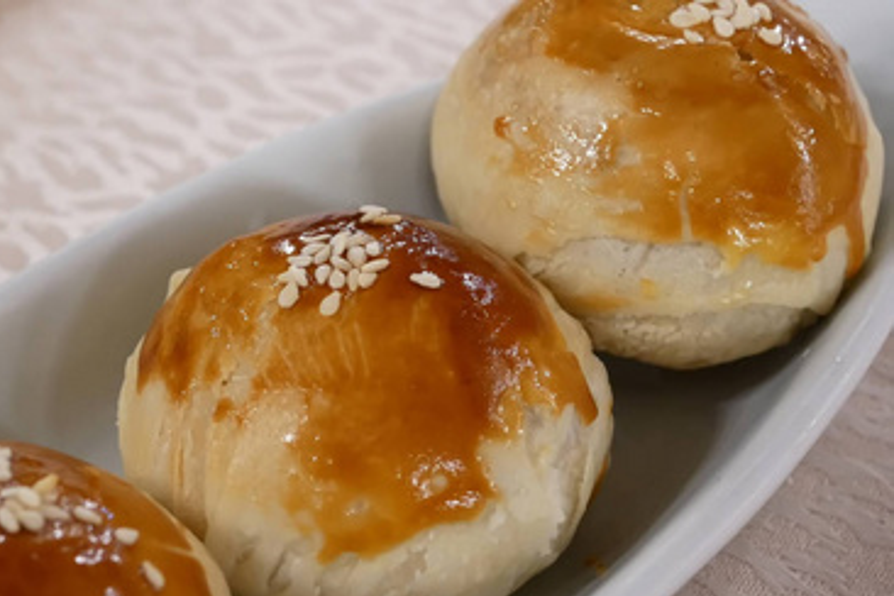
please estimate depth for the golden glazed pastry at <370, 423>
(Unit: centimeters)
20.8 centimeters.
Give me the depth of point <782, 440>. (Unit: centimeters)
21.4 centimeters.
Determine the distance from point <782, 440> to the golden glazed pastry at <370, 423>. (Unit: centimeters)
4.7 centimeters.
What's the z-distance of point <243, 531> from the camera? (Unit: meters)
0.211 meters.
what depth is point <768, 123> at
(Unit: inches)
9.0 inches.
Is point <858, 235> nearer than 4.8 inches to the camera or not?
No.
